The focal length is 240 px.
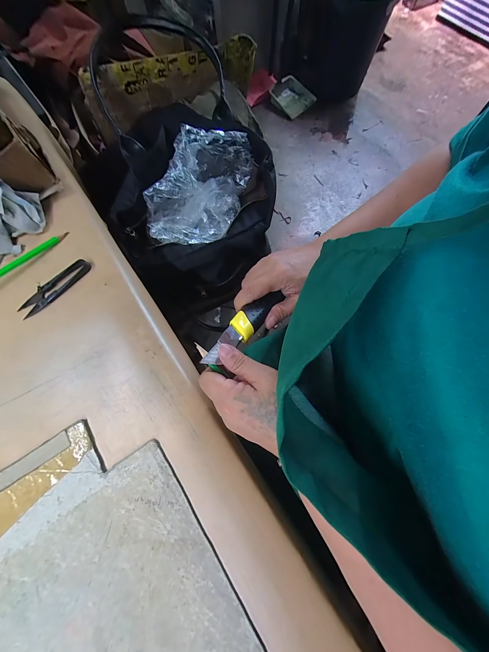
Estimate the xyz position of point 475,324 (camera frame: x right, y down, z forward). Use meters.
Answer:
(0.105, 0.000, 0.110)

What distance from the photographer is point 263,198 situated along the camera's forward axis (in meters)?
0.467

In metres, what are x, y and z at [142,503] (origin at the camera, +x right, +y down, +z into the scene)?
(-0.096, 0.168, 0.229)

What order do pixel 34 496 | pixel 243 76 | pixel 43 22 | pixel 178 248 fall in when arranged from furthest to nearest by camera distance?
pixel 43 22 → pixel 243 76 → pixel 178 248 → pixel 34 496

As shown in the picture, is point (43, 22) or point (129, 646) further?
point (43, 22)

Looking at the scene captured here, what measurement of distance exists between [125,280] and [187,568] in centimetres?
30.2

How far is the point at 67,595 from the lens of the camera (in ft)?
0.689

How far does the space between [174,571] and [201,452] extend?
0.097 m

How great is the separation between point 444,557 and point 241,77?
793mm

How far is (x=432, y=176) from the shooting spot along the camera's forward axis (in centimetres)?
24.6

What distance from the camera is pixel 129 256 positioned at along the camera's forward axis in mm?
416

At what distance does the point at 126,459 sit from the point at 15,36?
1485 millimetres

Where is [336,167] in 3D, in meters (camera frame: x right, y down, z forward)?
(0.555, -0.961, 1.463)

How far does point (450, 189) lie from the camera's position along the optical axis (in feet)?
0.430

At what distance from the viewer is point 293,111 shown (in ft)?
5.320

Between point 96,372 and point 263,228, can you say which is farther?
point 263,228

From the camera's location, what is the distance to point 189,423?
25.0 cm

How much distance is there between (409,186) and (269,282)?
18.2cm

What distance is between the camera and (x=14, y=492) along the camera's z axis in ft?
0.764

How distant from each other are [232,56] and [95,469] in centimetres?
74.6

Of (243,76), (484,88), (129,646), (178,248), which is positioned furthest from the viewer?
(484,88)

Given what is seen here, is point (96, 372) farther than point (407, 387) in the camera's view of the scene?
Yes

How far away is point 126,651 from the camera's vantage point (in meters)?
0.199
